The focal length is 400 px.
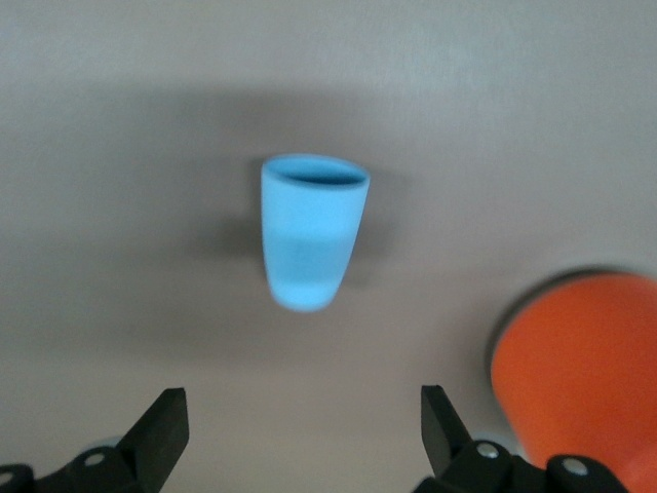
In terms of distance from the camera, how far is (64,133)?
12.50 inches

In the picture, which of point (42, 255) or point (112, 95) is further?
point (42, 255)

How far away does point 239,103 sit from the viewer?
30.5cm

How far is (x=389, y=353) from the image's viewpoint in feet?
1.258

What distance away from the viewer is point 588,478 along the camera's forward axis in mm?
90

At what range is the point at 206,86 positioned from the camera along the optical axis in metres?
0.301

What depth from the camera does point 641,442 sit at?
0.214 meters

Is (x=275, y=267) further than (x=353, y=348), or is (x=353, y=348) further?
(x=353, y=348)

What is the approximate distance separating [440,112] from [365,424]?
1.034 ft

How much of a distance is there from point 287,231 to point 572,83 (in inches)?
9.29

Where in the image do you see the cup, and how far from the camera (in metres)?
(308, 231), 0.269 metres

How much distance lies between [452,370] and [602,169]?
219 millimetres

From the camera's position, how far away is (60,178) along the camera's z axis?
331mm

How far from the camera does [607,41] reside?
0.280 meters

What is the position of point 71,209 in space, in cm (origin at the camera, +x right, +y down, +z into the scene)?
(-22.5, -3.4, 34.1)

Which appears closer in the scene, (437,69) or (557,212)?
(437,69)

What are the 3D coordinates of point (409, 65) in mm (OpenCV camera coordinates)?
(57, -135, 291)

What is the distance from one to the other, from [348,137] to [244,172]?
89mm
